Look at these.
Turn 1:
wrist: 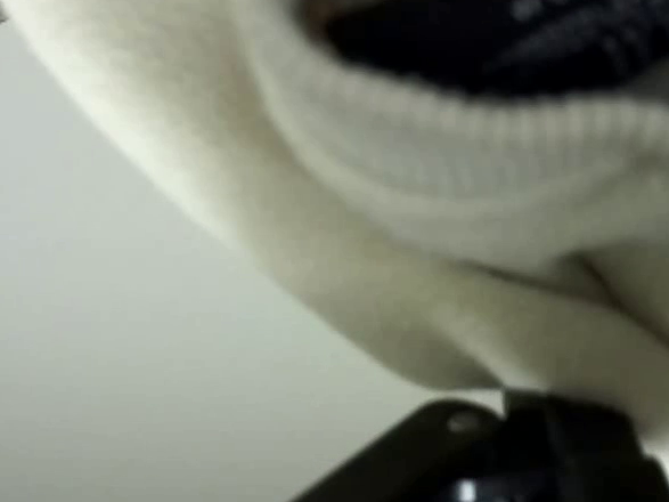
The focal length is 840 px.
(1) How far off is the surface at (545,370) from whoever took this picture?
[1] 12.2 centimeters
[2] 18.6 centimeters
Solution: [1]
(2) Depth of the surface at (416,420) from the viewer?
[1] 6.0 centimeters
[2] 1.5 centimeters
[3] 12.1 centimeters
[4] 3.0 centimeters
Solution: [3]
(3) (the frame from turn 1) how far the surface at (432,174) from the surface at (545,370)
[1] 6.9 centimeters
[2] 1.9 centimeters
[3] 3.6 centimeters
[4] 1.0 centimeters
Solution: [3]
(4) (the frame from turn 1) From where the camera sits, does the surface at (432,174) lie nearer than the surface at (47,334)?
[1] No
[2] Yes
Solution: [2]
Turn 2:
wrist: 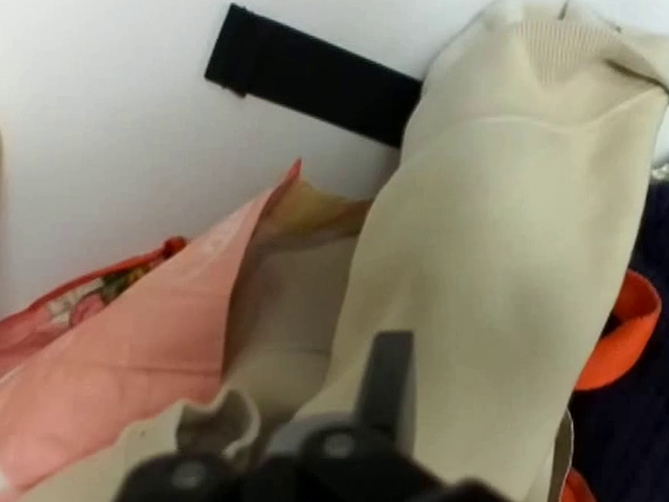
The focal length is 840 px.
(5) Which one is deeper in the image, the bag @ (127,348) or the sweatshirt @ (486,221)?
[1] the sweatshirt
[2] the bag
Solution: [2]
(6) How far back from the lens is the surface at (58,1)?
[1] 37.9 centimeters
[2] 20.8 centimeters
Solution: [1]
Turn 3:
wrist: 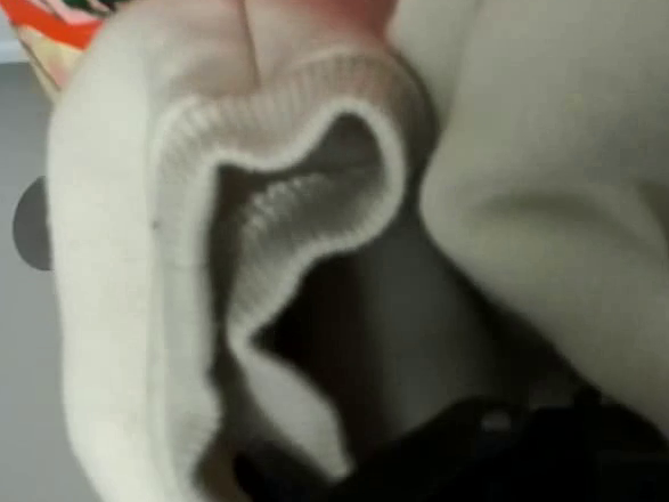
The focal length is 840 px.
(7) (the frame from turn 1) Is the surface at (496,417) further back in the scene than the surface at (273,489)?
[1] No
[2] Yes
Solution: [1]
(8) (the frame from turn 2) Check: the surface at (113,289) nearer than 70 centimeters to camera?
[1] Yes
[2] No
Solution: [1]
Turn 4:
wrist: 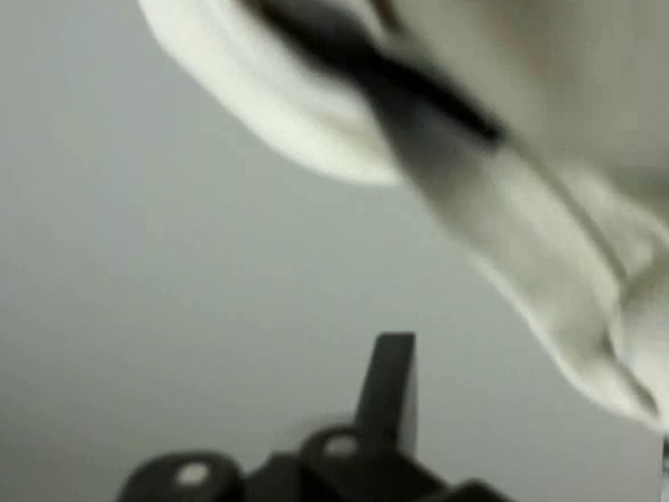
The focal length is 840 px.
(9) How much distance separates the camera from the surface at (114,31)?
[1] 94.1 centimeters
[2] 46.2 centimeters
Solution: [1]
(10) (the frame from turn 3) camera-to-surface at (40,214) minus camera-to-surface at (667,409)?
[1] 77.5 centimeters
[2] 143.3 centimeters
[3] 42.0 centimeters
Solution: [1]
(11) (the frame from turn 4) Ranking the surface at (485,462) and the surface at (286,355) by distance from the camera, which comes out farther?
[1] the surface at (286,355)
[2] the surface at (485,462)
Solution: [1]
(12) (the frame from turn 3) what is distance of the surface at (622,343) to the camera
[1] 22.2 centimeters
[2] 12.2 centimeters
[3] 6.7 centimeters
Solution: [2]
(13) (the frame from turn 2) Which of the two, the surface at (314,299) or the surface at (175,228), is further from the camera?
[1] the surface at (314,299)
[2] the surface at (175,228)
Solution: [2]
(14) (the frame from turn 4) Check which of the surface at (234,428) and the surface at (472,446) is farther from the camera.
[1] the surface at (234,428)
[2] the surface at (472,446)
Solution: [1]
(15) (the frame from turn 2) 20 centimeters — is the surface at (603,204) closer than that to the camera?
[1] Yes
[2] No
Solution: [2]
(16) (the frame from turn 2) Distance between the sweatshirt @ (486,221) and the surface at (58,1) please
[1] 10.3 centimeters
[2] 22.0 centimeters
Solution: [2]
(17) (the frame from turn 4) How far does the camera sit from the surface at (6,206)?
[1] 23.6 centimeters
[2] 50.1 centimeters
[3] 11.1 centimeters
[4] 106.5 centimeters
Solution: [4]
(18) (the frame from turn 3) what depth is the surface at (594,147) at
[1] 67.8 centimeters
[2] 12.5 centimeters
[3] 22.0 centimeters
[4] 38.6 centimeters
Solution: [2]
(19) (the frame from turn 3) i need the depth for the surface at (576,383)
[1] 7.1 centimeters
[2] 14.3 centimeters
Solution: [2]
